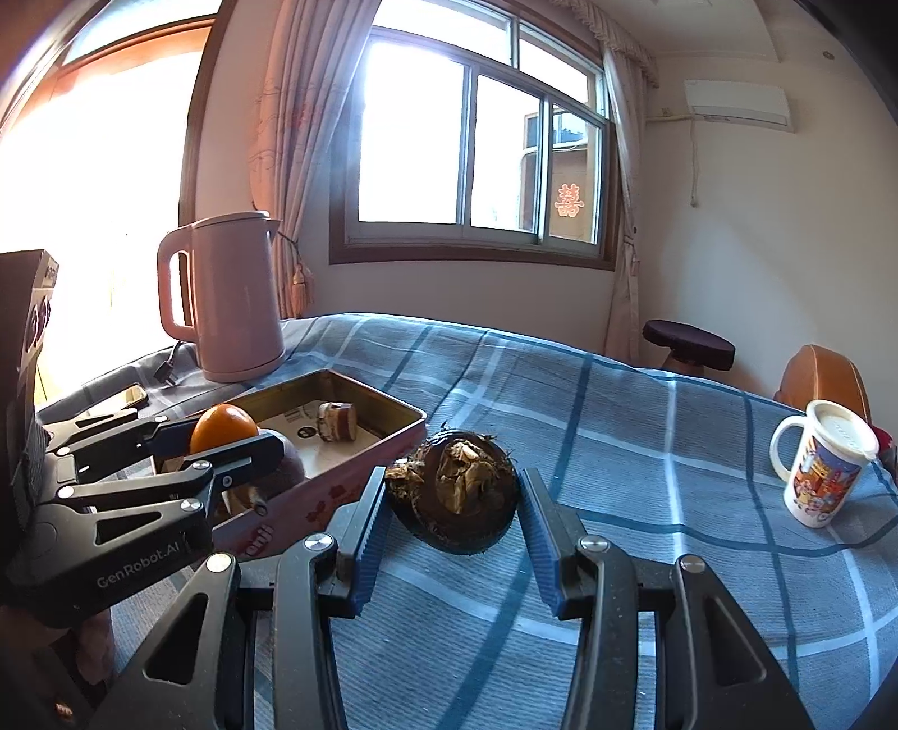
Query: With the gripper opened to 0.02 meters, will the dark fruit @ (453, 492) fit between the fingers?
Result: no
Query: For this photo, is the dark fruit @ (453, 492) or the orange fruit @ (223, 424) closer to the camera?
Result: the dark fruit
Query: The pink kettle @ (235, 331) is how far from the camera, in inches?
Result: approximately 16 inches
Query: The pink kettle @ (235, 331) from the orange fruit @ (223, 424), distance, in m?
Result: approximately 0.34 meters
